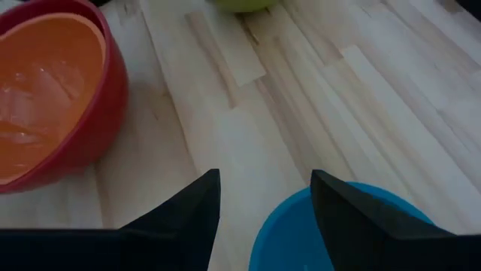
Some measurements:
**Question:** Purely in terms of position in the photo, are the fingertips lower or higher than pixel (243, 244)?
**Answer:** higher

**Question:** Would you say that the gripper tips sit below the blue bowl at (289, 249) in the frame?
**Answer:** no

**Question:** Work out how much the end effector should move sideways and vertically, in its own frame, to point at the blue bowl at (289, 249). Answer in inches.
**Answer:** right: 1.4, then down: 5.0

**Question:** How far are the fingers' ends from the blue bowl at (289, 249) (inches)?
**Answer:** 6.2

